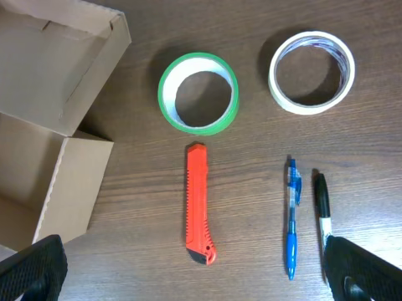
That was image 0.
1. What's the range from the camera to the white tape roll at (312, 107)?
Approximately 11.9 inches.
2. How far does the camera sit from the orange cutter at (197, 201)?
Approximately 13.4 inches.
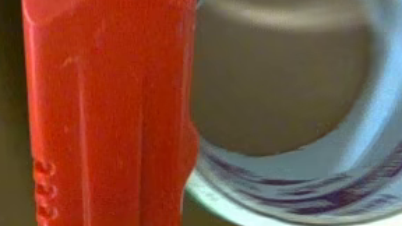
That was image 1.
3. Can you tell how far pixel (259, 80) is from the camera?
Approximately 7.2 inches.
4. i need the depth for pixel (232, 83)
Approximately 7.2 inches.
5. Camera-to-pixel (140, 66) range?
Approximately 2.7 inches.
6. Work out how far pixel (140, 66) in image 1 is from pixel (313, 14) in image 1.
Approximately 4.9 inches.
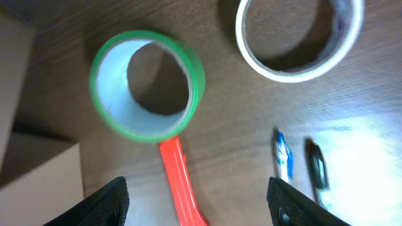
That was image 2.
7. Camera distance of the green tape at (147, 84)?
Approximately 8.4 inches.
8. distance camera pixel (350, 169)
Approximately 8.2 inches.
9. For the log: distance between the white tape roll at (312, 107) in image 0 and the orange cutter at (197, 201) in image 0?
Approximately 6.8 inches.
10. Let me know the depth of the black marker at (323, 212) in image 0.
Approximately 12.4 inches.
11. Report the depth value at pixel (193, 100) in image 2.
Approximately 6.2 inches.
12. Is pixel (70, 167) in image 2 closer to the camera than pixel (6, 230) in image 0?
Yep.
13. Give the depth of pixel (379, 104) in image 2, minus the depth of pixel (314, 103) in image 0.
-5.5 inches.
